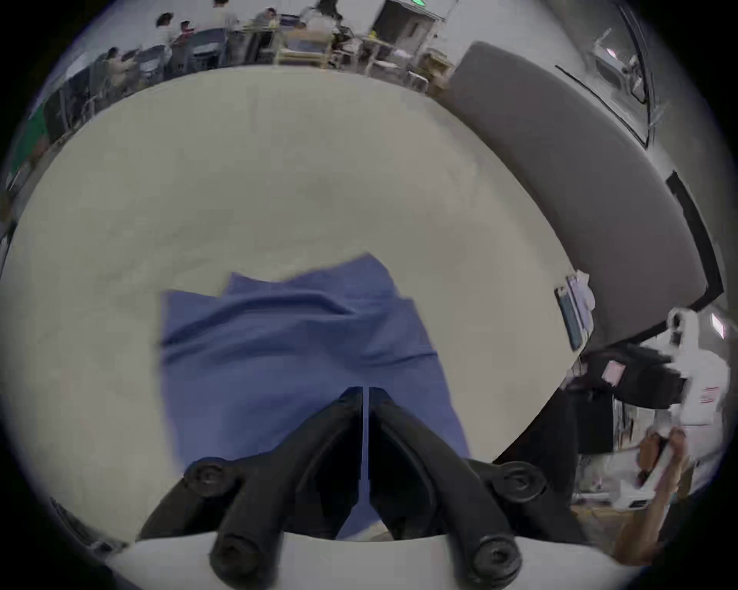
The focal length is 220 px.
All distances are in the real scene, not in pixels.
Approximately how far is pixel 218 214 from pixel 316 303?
0.535 feet

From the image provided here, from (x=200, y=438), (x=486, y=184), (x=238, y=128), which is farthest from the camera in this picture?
(x=486, y=184)

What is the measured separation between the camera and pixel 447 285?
0.272 m

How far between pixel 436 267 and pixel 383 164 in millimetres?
217

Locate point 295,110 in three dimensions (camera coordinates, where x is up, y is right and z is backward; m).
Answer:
(0.412, -0.165, -0.352)

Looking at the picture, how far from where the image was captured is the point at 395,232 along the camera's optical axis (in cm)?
27.8

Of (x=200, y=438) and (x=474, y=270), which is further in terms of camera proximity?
(x=474, y=270)

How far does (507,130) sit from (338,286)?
1.015 meters

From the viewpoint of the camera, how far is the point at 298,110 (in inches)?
14.10

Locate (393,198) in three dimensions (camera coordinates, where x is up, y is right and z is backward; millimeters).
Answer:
(149, 36, -310)

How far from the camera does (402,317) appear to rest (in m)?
0.224

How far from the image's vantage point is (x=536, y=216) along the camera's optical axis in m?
0.552

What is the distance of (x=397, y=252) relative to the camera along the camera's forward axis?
264mm

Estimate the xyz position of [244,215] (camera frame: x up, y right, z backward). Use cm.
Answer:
(9.3, -14.4, -21.6)

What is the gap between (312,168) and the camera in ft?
0.927

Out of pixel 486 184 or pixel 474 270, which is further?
pixel 486 184

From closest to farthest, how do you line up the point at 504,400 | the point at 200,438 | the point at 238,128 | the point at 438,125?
the point at 200,438, the point at 504,400, the point at 238,128, the point at 438,125

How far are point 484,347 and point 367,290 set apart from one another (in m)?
0.170

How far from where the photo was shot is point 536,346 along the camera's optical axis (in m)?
0.298

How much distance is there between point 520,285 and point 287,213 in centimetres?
39.7

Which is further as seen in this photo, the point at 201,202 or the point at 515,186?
the point at 515,186

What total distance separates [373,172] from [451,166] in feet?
0.833

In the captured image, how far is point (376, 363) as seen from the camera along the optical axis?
0.199 meters
